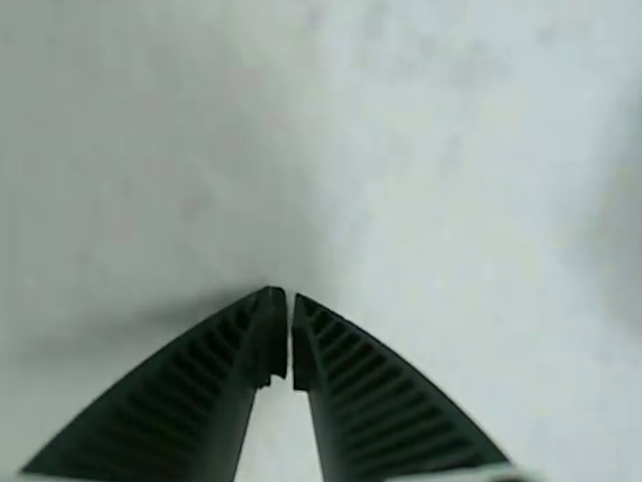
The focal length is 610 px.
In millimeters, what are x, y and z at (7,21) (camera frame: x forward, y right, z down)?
(108, -55, -39)

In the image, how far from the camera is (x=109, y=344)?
0.120m

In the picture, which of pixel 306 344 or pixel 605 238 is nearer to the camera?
pixel 306 344

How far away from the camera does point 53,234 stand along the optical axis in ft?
0.377

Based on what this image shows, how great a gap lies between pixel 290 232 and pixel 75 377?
0.163 ft

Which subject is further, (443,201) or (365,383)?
(443,201)

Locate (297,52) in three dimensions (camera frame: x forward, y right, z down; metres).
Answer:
(0.117, -0.005, -0.036)

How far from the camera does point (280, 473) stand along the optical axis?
13.0 cm

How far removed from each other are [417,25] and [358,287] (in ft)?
0.175

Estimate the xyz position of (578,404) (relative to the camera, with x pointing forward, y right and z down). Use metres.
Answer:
(0.139, 0.057, 0.036)

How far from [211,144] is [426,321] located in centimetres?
5.7

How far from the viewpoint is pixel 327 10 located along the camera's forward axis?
116 millimetres

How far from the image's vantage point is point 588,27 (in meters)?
0.125

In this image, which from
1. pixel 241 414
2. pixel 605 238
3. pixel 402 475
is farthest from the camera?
pixel 605 238

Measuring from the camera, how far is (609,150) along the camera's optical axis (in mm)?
130

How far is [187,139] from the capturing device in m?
0.116

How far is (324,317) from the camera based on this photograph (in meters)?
0.117

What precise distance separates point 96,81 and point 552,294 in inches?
4.01

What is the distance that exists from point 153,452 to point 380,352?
0.040 meters

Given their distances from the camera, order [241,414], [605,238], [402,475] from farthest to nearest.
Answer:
[605,238] → [241,414] → [402,475]

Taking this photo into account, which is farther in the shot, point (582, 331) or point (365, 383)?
point (582, 331)

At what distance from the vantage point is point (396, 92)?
0.397 feet

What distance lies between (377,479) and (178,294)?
5.6 cm
